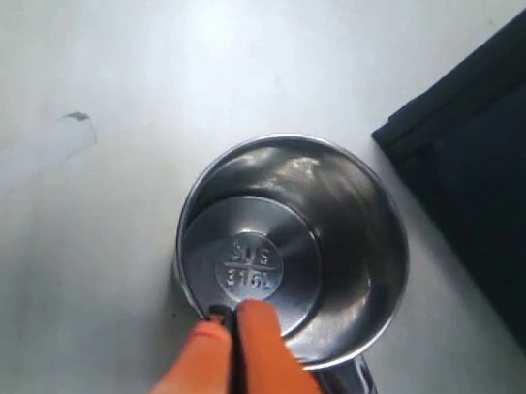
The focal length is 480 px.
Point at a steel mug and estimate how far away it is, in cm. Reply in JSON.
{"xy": [294, 248], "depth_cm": 24.6}
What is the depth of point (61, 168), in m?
0.236
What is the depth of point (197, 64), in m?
0.263
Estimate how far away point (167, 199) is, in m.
0.241
